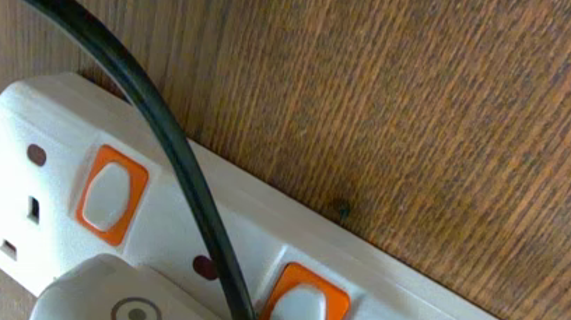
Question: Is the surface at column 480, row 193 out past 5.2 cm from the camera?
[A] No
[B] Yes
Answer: B

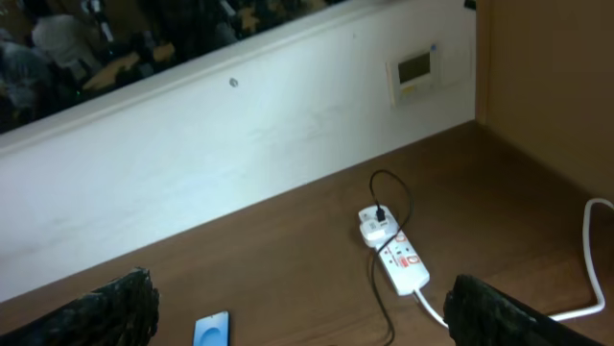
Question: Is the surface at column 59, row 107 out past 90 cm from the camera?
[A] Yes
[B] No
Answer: B

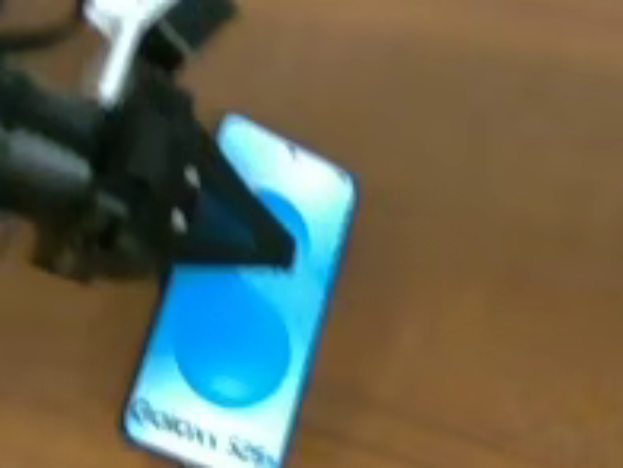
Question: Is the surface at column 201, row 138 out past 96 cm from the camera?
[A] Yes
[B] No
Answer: B

